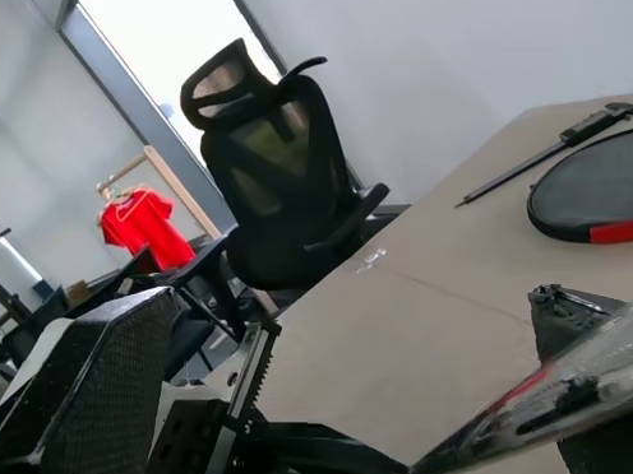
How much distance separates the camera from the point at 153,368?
85 mm

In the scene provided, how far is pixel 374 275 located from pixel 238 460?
1.539ft

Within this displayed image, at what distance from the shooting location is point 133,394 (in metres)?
0.075

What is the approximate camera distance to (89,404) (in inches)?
2.47

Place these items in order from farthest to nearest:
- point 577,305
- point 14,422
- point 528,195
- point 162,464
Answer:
point 528,195
point 162,464
point 577,305
point 14,422

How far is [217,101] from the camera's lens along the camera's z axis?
44.99 inches

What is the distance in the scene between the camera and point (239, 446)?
0.188m

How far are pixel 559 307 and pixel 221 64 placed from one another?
1.120 m

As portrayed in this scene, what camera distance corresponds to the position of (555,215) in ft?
1.547

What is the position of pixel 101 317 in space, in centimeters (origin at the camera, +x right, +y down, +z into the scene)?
(-3.4, 1.3, 7.7)

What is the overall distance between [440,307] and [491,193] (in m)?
0.216

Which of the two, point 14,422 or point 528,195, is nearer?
point 14,422

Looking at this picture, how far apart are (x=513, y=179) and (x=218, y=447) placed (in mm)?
544

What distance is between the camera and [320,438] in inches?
6.99

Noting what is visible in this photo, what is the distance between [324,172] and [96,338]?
1.037m

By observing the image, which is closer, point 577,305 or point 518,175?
point 577,305

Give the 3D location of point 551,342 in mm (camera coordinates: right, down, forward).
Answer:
(39, 18, 84)

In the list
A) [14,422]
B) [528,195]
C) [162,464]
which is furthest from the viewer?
[528,195]

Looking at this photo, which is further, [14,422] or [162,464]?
[162,464]

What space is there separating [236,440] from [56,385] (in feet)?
0.462

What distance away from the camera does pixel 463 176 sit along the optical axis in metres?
0.727

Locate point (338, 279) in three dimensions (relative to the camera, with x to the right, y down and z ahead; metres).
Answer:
(0.031, 0.060, 0.694)

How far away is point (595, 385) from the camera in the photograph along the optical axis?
0.070m
